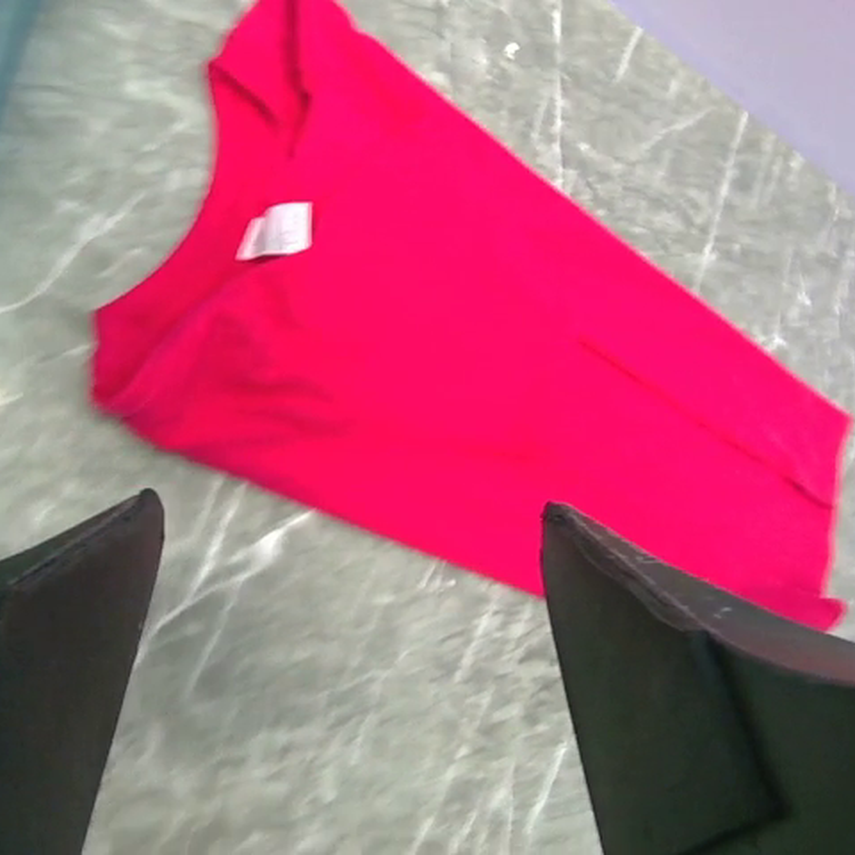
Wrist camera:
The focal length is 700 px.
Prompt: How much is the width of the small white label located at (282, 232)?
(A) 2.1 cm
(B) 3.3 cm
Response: B

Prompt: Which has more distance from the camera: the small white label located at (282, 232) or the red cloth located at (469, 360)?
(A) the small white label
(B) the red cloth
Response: B

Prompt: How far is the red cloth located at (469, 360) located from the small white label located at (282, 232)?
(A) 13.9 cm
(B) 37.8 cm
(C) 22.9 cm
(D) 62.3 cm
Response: A

